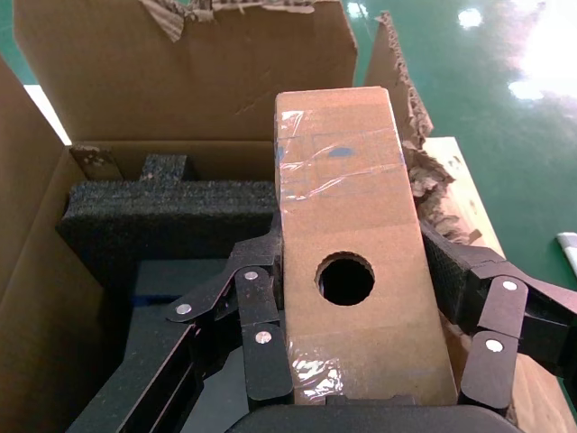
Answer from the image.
Input: please estimate depth for the point at x=549, y=310
[A] 202 millimetres [B] 47 millimetres [C] 97 millimetres
Output: C
Input: How much distance separates the camera from the point at x=466, y=311?
[A] 174 millimetres [B] 116 millimetres
Output: B
Input: Can you tell how far the point at x=79, y=93 is from the camera?
[A] 2963 millimetres [B] 1468 millimetres [C] 727 millimetres [D] 360 millimetres
Output: D
